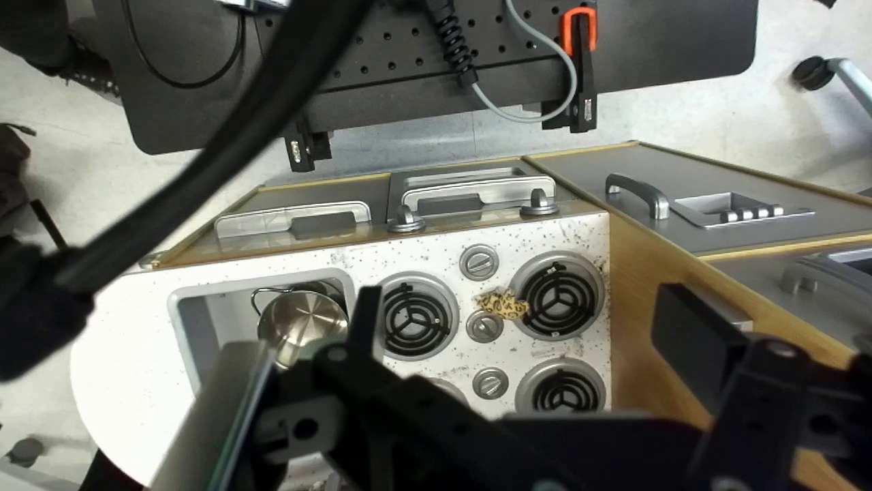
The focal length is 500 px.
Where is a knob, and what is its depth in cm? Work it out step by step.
Location: (484, 329)
Edges: (466, 321), (501, 333)
Span in pixels = √((501 − 466)² + (333 − 321)²) = 37 px
True span ≈ 5.2 cm
Depth = focal length × true span / span in pixels = 500 × 5.2 / 37 = 70.3 cm
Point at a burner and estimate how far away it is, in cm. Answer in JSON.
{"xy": [558, 296], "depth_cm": 68.2}
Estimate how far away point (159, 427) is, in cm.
74.3
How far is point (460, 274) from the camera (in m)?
0.686
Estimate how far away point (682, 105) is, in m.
1.176
